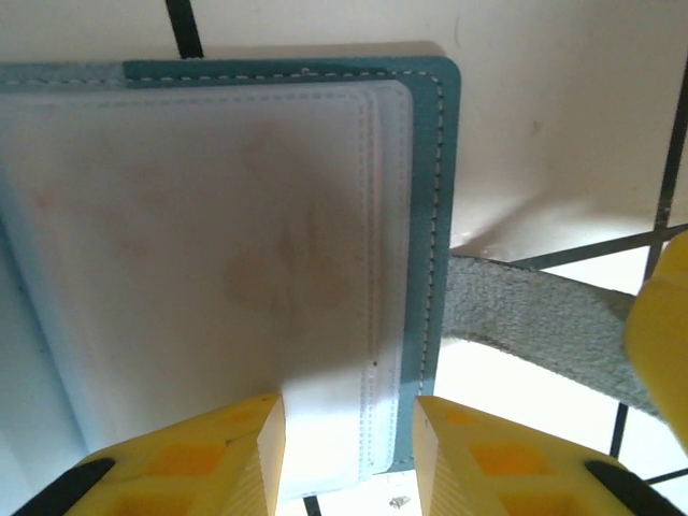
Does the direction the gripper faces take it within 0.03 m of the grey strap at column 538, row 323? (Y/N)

N

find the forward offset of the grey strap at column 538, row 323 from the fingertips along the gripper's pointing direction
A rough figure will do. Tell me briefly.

That'd be 0.01 m.

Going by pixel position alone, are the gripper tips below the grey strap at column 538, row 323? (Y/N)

Y.

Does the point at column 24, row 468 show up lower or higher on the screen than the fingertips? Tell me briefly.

In the image, the point at column 24, row 468 appears lower than the fingertips.

